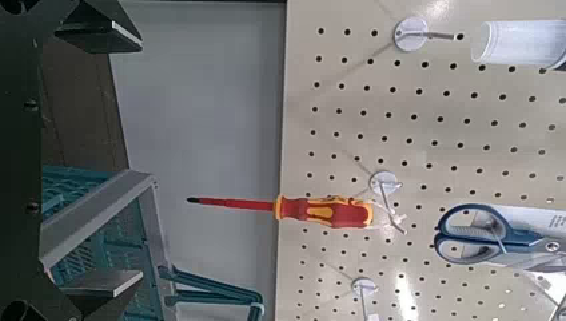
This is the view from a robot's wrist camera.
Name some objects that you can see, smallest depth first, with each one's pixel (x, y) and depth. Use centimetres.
- clear plastic cup: [542, 43]; 20.9 cm
- red yellow screwdriver: [331, 211]; 28.8 cm
- metal pegboard hook: [411, 34]; 30.1 cm
- teal plastic basket: [120, 244]; 32.1 cm
- white pegboard: [453, 129]; 33.2 cm
- metal pegboard hook: [383, 183]; 36.5 cm
- blue scissors: [455, 245]; 38.6 cm
- metal pegboard hook: [363, 288]; 43.2 cm

